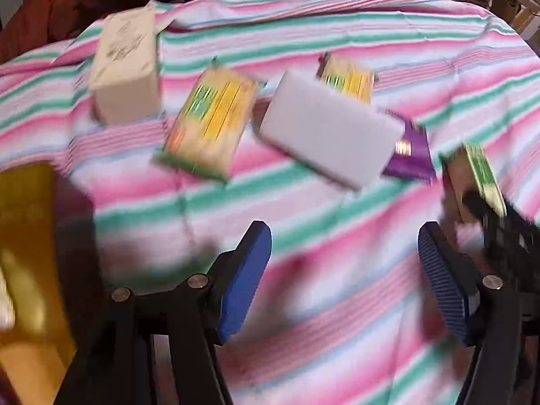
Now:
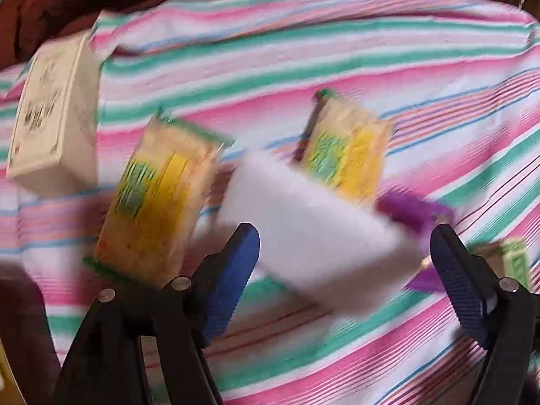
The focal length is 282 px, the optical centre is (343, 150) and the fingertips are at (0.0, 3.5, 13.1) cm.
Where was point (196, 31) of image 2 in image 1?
[230, 16]
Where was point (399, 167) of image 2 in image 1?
[382, 101]
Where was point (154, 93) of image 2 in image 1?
[202, 55]
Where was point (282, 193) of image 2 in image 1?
[312, 91]
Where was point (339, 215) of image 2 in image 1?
[353, 107]
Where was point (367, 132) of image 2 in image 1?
[359, 74]
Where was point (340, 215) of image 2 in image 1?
[354, 107]
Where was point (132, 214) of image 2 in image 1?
[200, 116]
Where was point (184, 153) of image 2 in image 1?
[236, 83]
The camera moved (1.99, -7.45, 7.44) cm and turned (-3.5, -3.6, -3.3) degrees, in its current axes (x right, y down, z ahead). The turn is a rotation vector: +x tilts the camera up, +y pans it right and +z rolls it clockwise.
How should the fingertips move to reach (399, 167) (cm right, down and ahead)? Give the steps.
In image 1: (382, 101)
Lens distortion: small
Corrected for the turn = (382, 101) rotated by (3.5, 3.6, 3.3) degrees = (404, 85)
Shift in y = 85 − 167 = -82 px
Pixels from centre = 85 − 150 = -65 px
Depth = (focal length × move down − pixels from centre × move ahead) / shift = (282 × (-7.45) − (-65) × 7.44) / (-82) = (-2100.9 − (-483.6)) / (-82) = -1617.3 / (-82) = 19.7 cm
Right of the camera = (x − centre x) × depth / focal length = (399 − 343) × 19.7 / 282 = 3.9 cm
Down from the camera = (y − centre y) × depth / focal length = (167 − 150) × 19.7 / 282 = 1.2 cm
Offset = (right, down, depth) − fingertips = (3.9, 1.2, 19.7) − (0.0, 3.5, 13.1) = (3.9, -2.3, 6.6) cm
If I closed now, would that point be between the fingertips? no
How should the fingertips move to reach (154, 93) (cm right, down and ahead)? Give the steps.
In image 1: (202, 55)
Lens distortion: too large to triangulate
Depth by eye ≈ 16.7 cm
Right of the camera ≈ -13.6 cm
Down from the camera ≈ -4.1 cm
Offset = (right, down, depth) − fingertips = (-13.6, -4.1, 16.7) − (0.0, 3.5, 13.1) = (-13.6, -7.6, 3.6) cm
If I closed now, would that point be between the fingertips? no
